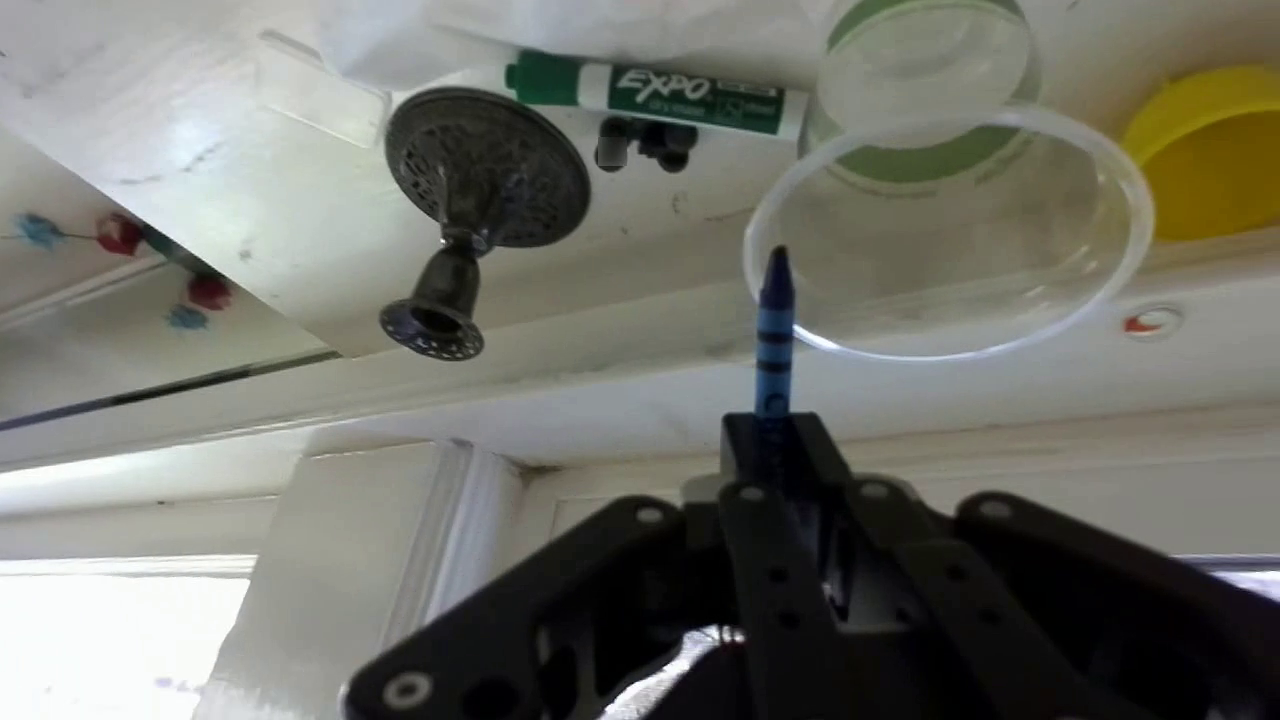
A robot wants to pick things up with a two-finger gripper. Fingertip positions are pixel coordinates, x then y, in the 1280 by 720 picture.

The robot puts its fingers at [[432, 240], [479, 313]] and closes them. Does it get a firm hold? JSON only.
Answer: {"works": true}

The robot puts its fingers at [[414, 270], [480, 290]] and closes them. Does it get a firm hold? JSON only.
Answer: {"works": false, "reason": "too_narrow"}

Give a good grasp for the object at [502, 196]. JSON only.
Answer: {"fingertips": [[372, 257], [519, 302]]}

